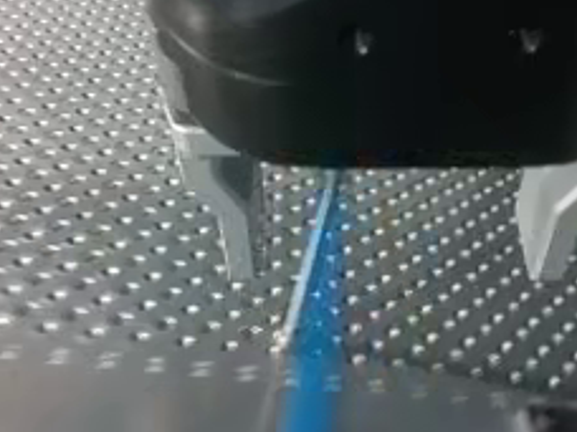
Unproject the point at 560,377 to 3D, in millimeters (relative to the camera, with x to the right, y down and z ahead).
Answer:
(135, 80, 373)

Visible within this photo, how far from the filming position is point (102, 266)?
38.0 centimetres

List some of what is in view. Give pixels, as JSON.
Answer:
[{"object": "cable", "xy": [312, 296]}]

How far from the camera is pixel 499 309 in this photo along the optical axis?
405mm

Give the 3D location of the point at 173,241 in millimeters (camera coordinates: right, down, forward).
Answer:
(-60, 13, 407)

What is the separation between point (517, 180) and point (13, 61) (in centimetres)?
34.3

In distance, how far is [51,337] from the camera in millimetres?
341

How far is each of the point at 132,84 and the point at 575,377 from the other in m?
0.332

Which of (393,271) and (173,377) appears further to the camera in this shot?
(393,271)

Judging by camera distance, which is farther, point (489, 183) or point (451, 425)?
point (489, 183)

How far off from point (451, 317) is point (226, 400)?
132 mm

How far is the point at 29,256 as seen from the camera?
0.378 m

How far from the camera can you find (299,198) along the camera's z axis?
454 millimetres

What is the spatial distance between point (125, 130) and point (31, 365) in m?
0.191

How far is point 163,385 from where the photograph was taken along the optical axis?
1.083 feet

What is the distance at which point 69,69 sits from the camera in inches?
20.56

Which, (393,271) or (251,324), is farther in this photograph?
(393,271)

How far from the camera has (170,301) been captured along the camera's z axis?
14.54 inches
